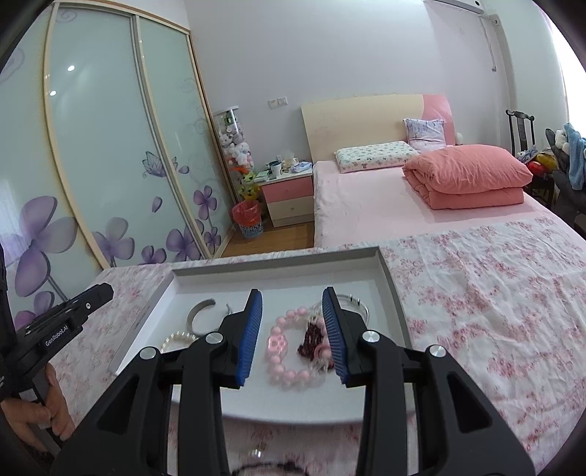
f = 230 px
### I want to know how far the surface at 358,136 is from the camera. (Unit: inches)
72 inches.

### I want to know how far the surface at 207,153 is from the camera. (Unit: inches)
74 inches.

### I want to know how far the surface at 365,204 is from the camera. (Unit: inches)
45 inches.

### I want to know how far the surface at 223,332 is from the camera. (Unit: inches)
3 inches.

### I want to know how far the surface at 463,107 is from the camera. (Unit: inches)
61 inches.

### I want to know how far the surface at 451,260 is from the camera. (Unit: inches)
10 inches.

